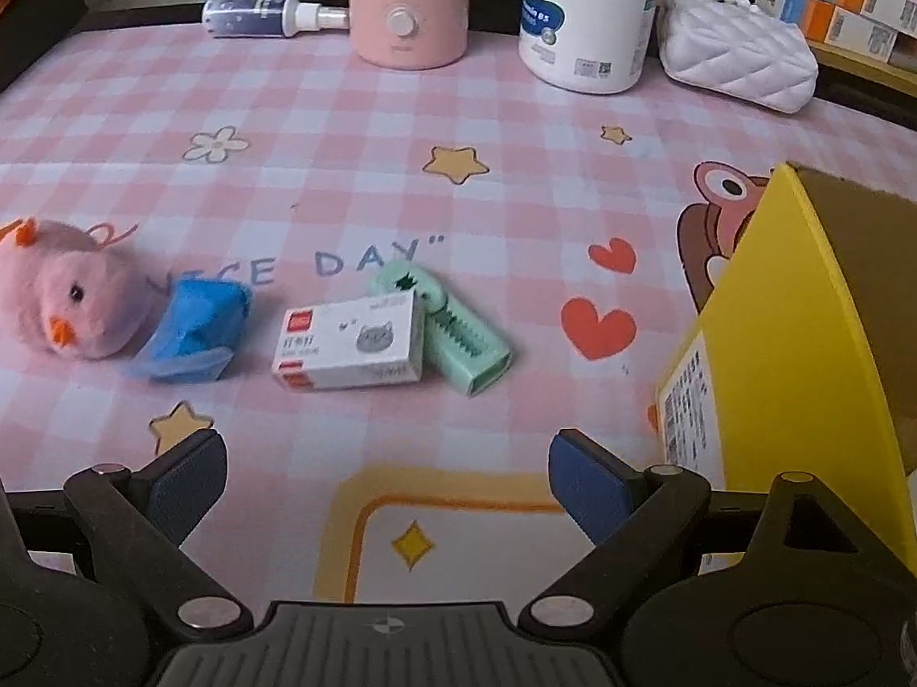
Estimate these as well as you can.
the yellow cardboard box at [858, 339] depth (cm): 9.9
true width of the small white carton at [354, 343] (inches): 1.3
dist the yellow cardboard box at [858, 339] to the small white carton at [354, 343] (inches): 6.5
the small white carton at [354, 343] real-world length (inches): 2.2
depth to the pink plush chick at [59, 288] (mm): 218
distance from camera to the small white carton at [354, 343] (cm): 21.9
